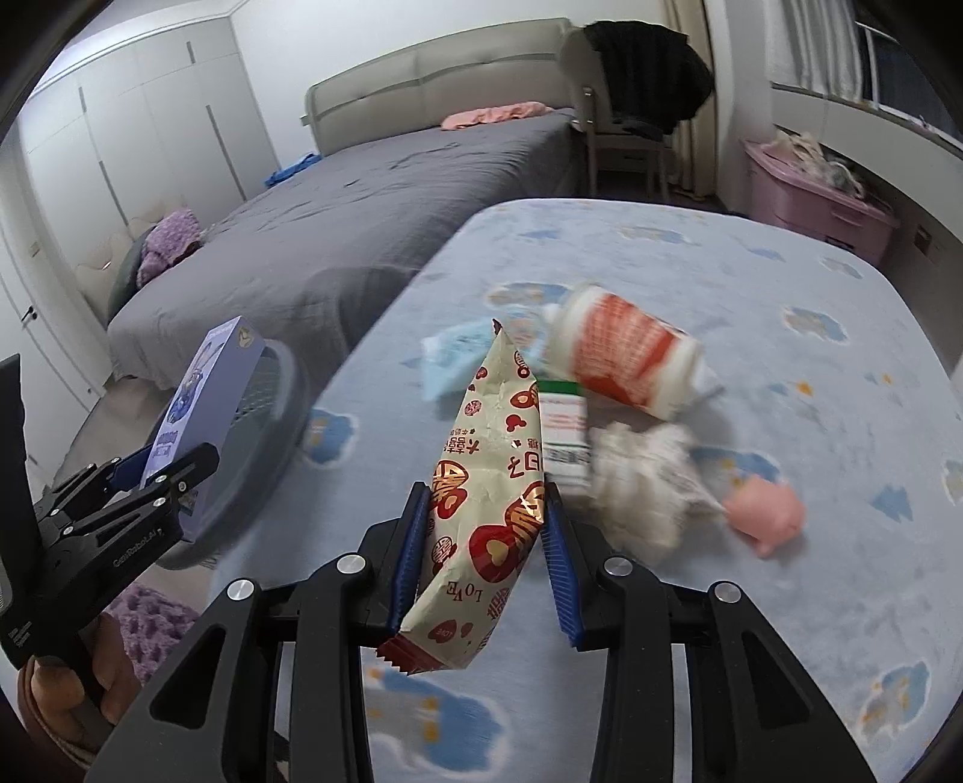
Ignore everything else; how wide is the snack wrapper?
35 millimeters
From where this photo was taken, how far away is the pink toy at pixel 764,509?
142 millimeters
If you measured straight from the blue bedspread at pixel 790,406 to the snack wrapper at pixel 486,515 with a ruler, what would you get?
250 millimeters
